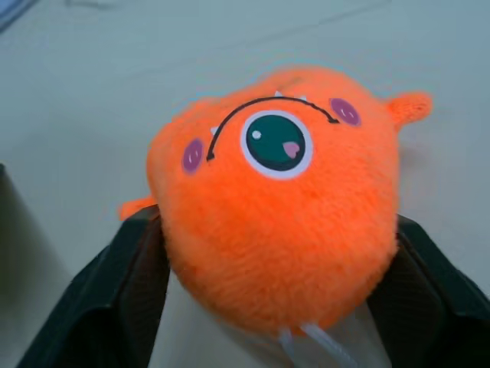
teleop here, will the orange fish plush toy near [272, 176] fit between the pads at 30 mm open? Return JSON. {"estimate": false}
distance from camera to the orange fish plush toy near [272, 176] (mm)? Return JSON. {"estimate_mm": 72}
